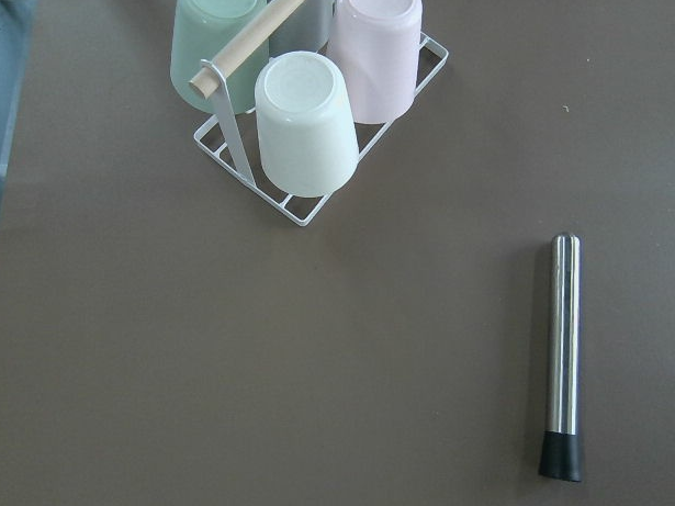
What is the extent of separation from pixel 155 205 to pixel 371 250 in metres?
0.200

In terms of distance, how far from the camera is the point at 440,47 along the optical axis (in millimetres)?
506

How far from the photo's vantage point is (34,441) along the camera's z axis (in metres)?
0.410

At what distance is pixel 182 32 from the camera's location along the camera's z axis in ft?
1.123

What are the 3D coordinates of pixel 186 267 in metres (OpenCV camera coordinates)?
(-0.133, 0.013, 0.451)

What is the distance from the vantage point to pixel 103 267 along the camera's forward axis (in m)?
0.448

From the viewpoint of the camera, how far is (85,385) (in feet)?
1.387

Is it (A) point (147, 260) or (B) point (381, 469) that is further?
(A) point (147, 260)

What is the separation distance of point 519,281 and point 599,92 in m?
0.218

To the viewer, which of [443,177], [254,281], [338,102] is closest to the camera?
[338,102]

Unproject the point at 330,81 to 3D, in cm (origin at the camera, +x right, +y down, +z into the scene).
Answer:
(-0.4, -10.6, 31.8)

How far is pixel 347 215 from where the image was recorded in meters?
0.469

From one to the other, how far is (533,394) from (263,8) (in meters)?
0.366

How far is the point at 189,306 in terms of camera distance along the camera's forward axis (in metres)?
0.443

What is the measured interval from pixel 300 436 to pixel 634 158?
0.409 metres

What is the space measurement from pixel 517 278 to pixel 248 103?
0.277 m

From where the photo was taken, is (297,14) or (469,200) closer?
(297,14)

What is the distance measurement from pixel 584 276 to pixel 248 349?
1.011 feet

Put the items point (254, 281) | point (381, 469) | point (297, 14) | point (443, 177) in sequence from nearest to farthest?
point (297, 14) < point (381, 469) < point (254, 281) < point (443, 177)

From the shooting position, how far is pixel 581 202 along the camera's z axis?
1.579 feet

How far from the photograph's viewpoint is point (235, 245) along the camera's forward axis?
458 millimetres

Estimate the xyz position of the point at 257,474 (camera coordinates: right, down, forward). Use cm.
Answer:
(-6.4, 17.8, 41.0)

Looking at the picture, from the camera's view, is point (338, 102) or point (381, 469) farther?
point (381, 469)
